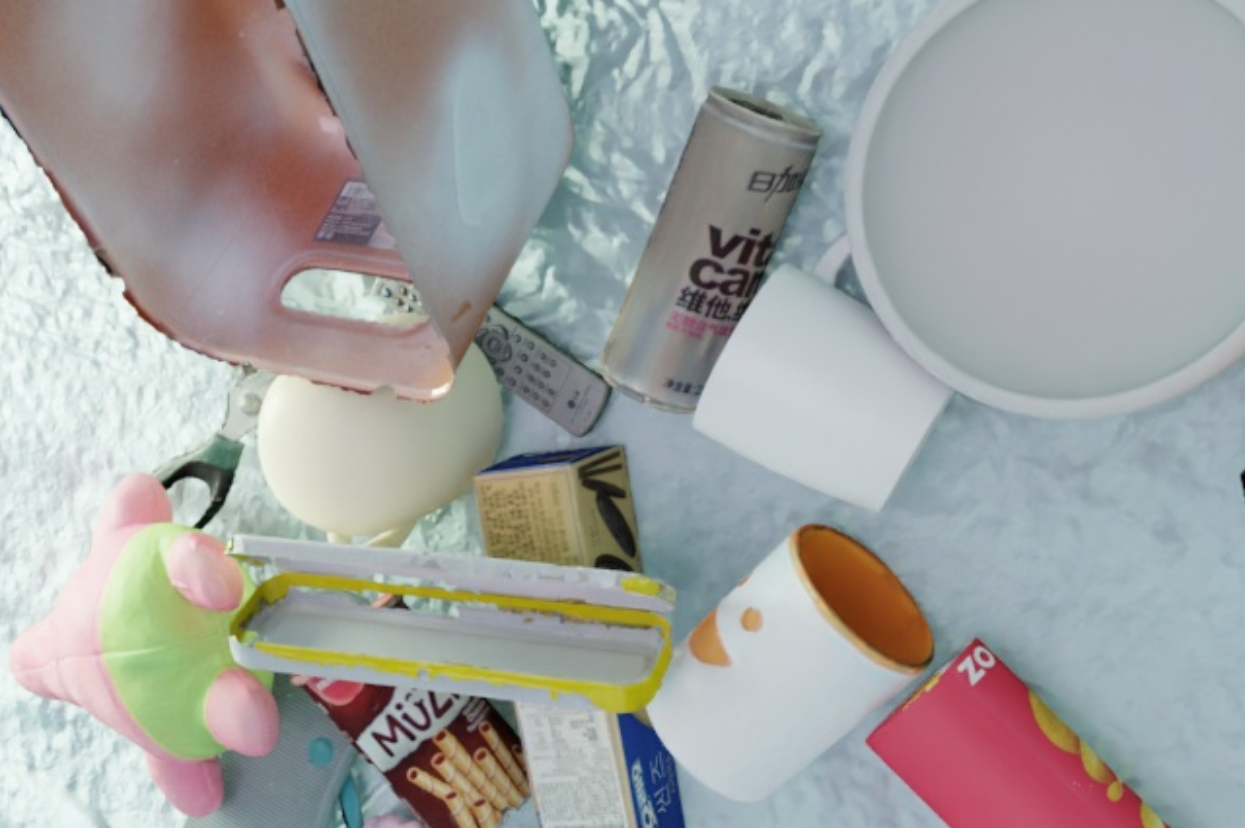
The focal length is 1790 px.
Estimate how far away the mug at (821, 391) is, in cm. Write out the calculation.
Edge pixels: (848, 238), (722, 444)
Real size across the line of sight ~ 10.3 cm
Apparent size = sqrt((848 - 722)**2 + (444 - 238)**2) = 241 px
Distance = focal length * real size / apparent size = 1790 * 10.3 / 241 = 76.5 cm
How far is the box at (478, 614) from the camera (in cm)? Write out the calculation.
Edge pixels: (243, 600), (670, 649)
Real size across the line of sight ~ 19.6 cm
Apparent size = sqrt((670 - 243)**2 + (649 - 600)**2) = 430 px
Distance = focal length * real size / apparent size = 1790 * 19.6 / 430 = 81.6 cm
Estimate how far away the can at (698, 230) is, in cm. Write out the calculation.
Edge pixels: (769, 101), (644, 405)
Real size across the line of sight ~ 14.5 cm
Apparent size = sqrt((769 - 644)**2 + (405 - 101)**2) = 329 px
Distance = focal length * real size / apparent size = 1790 * 14.5 / 329 = 78.9 cm
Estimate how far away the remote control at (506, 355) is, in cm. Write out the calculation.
Edge pixels: (380, 280), (595, 426)
Real size across the line of sight ~ 12.7 cm
Apparent size = sqrt((595 - 380)**2 + (426 - 280)**2) = 260 px
Distance = focal length * real size / apparent size = 1790 * 12.7 / 260 = 87.4 cm
